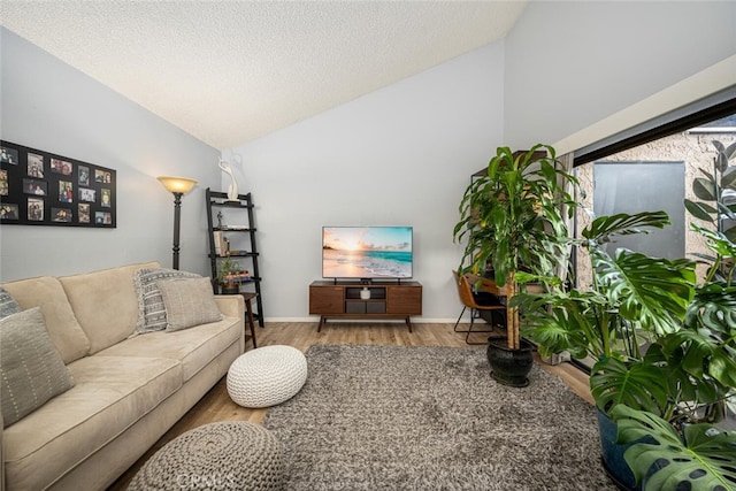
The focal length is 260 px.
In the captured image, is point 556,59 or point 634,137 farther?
point 556,59

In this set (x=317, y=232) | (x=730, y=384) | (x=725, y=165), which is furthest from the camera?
(x=317, y=232)

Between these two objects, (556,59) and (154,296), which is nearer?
(154,296)

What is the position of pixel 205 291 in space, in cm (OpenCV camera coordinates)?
(-131, 37, 212)

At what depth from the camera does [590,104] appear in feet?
6.97

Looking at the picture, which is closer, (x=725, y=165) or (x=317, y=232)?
(x=725, y=165)

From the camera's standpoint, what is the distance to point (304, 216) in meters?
3.51

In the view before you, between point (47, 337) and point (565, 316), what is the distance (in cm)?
253

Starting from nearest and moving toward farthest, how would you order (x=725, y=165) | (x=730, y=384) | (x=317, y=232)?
(x=730, y=384), (x=725, y=165), (x=317, y=232)

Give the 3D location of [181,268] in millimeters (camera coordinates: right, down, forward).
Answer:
(-1984, 244, 2795)

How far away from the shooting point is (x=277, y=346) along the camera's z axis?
6.45 feet

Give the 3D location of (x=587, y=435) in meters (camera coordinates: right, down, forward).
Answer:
(1.24, 1.07, 1.48)

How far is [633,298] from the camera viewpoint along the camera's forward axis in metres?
0.96

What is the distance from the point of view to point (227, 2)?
5.66ft

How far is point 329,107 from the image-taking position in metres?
3.42

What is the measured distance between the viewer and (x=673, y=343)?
91 centimetres

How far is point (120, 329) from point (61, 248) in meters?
0.64

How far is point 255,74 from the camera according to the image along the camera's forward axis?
236cm

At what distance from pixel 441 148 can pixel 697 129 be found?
7.36 ft

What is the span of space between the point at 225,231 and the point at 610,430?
3696mm

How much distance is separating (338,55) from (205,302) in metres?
2.56

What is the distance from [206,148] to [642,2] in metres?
4.04

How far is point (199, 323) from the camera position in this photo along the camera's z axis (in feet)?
6.52
